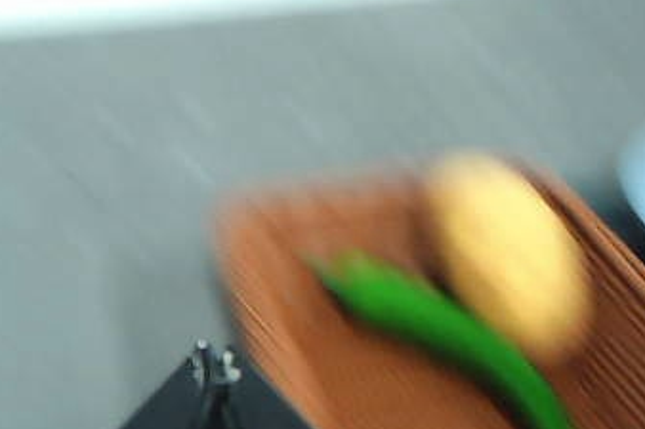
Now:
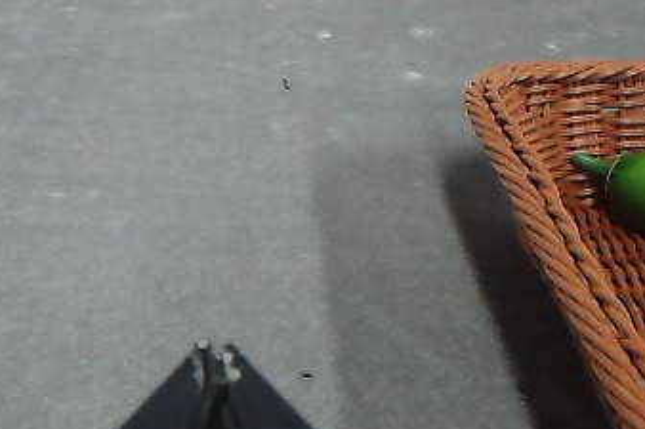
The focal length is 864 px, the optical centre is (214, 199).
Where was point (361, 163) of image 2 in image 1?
[150, 264]
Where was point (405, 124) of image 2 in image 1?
[184, 219]
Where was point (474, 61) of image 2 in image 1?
[238, 143]
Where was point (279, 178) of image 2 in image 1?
[84, 290]
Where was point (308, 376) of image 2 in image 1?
out of view
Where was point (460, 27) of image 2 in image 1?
[227, 105]
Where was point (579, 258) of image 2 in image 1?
hidden
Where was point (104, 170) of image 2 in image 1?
out of view
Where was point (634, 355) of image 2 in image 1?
out of view
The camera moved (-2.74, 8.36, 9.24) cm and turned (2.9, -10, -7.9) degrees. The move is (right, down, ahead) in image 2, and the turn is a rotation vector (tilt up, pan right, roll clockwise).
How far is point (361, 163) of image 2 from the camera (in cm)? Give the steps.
In image 1: (150, 264)
Lens distortion: small
Corrected for the turn = (150, 264) rotated by (-2.9, 10, 7.9) degrees = (289, 309)
Shift in y = 309 - 163 = 146 px
Pixels from centre = 309 - 199 = 110 px
Depth = (focal length * move down - pixels from centre * move ahead) / shift = (864 * 8.36 - 110 * 9.24) / 146 = (7223.04 - 1016.4) / 146 = 6206.64 / 146 = 42.5 cm
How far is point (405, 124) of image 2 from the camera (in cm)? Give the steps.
In image 1: (184, 219)
Lens distortion: small
Corrected for the turn = (184, 219) rotated by (-2.9, 10, 7.9) degrees = (330, 269)
Shift in y = 269 - 124 = 145 px
Pixels from centre = 269 - 199 = 70 px
Depth = (focal length * move down - pixels from centre * move ahead) / shift = (864 * 8.36 - 70 * 9.24) / 145 = (7223.04 - 646.8) / 145 = 6576.24 / 145 = 45.4 cm
